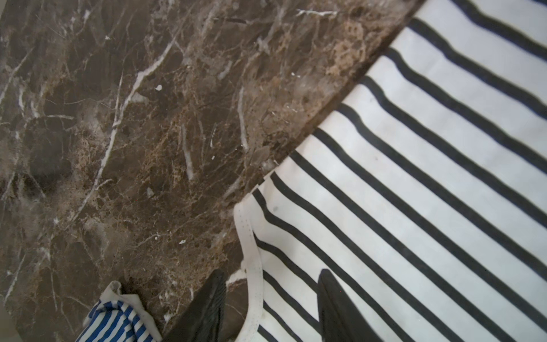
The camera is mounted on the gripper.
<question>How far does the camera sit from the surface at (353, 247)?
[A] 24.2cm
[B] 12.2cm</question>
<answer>B</answer>
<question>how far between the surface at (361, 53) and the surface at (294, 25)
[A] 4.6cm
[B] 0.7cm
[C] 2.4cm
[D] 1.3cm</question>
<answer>A</answer>
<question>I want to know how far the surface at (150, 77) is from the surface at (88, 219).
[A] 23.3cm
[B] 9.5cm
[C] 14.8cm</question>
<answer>C</answer>
